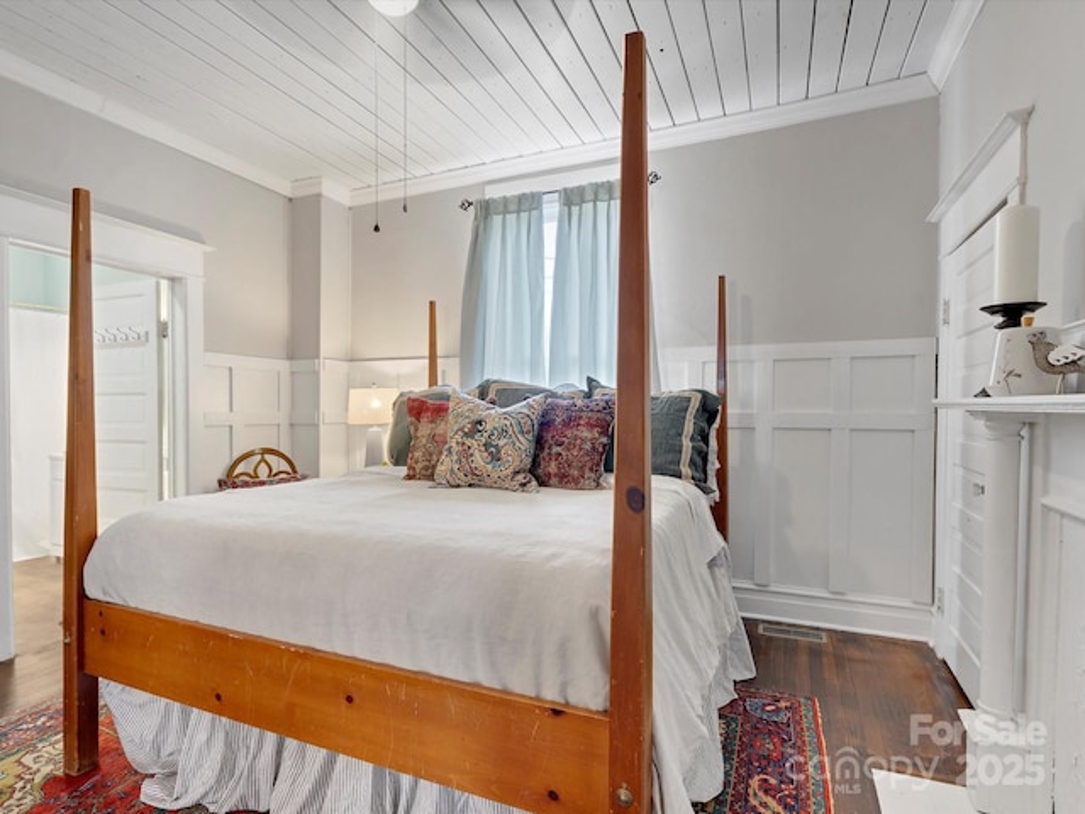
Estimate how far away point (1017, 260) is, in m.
1.308
